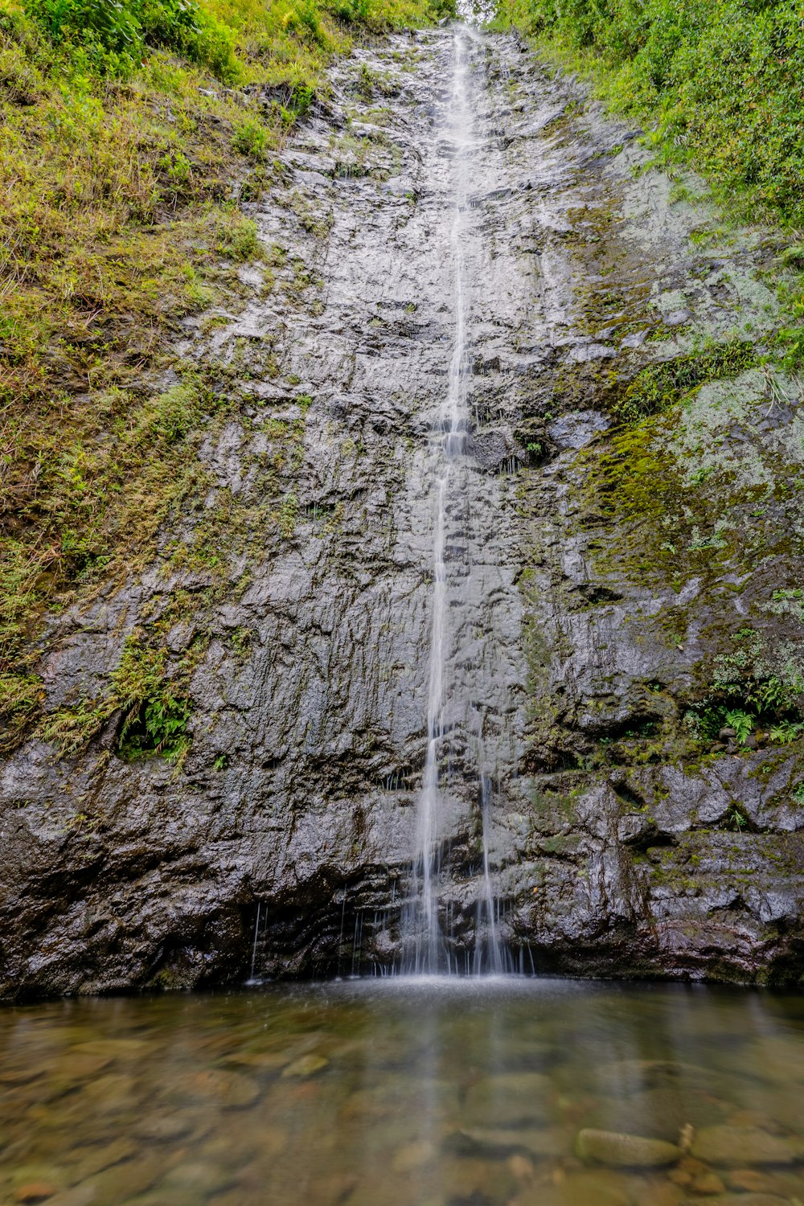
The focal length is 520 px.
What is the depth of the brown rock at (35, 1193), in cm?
166.7
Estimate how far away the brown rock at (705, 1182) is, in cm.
159.9
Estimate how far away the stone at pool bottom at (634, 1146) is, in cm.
174.9
